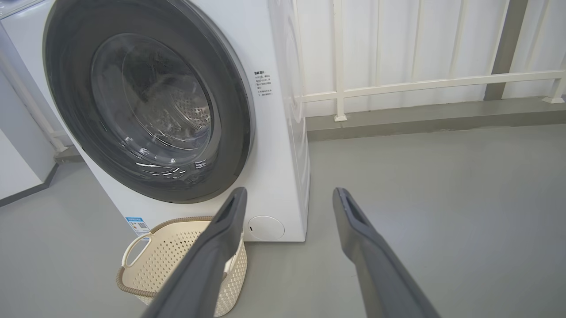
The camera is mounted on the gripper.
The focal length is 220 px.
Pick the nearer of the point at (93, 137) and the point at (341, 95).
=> the point at (93, 137)
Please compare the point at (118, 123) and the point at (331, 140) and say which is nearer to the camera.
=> the point at (118, 123)
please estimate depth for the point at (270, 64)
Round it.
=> 38 cm
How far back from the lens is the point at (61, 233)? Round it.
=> 83 cm
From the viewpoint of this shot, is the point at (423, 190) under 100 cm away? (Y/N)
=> Y
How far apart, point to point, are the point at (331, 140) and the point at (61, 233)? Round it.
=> 128 cm
